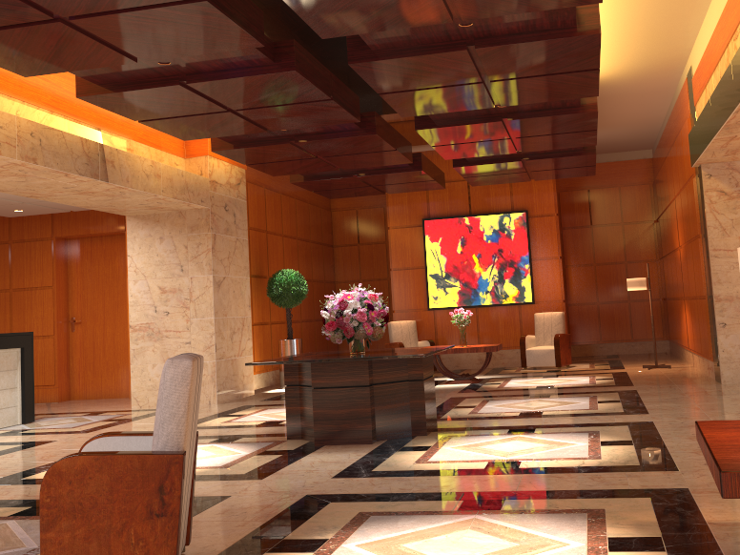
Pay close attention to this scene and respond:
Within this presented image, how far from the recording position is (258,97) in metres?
8.27

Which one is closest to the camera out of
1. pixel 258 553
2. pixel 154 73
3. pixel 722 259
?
pixel 258 553

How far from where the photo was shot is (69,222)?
14083 millimetres

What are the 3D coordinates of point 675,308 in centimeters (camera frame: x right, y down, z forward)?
(534, 55, 1458)

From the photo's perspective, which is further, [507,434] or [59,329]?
[59,329]

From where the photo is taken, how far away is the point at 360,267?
18623mm

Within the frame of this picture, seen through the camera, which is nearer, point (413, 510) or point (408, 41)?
point (413, 510)

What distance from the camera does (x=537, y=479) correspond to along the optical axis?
212 inches

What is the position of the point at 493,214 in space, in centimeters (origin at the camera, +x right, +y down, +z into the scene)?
(230, -118, 1563)

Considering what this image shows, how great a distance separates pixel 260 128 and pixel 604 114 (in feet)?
21.9

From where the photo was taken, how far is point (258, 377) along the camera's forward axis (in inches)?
564

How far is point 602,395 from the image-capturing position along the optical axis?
990cm

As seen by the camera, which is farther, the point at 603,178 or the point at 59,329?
the point at 603,178

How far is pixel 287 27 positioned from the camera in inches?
347

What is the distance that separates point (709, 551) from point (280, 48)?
549cm

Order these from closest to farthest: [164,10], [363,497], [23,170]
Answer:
[363,497]
[164,10]
[23,170]

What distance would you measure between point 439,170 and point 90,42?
8752 millimetres

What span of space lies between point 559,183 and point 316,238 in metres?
5.24

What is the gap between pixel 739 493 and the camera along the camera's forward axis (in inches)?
103

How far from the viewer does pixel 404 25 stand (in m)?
6.36

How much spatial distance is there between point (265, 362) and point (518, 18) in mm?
3589

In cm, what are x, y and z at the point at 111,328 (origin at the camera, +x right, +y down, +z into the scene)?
(-426, 83, 1423)

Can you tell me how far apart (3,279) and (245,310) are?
14.5ft
